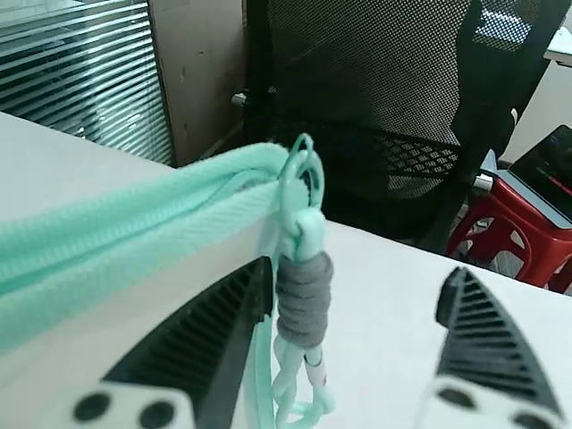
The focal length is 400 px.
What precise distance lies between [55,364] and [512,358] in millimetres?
277

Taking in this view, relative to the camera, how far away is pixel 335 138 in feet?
2.366

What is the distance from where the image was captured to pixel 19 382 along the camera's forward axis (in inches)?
9.78

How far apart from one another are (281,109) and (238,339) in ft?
2.147

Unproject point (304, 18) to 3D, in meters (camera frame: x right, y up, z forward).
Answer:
(0.015, 0.302, 0.622)

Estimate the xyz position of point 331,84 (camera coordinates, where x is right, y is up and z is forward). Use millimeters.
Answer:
(61, 215, 665)

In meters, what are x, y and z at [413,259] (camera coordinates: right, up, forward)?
(0.116, -0.044, 0.393)

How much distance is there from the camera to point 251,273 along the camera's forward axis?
12.0cm

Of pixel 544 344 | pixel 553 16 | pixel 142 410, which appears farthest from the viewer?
pixel 553 16

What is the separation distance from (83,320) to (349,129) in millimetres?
533

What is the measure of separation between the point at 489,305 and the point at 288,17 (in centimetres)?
62.8

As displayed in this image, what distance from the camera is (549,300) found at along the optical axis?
38.1 centimetres

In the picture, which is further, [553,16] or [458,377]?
[553,16]

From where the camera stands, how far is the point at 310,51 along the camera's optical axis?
25.43 inches

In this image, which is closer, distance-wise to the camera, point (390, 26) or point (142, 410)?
point (142, 410)

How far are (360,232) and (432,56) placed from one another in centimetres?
35.5

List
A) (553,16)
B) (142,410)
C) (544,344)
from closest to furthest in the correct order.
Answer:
1. (142,410)
2. (544,344)
3. (553,16)

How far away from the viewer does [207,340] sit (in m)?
0.097

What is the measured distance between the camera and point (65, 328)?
0.929 feet

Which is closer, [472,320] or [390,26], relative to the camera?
[472,320]

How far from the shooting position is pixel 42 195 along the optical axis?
0.377 m

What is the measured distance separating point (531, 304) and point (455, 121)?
375mm

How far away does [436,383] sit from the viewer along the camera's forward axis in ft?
0.258
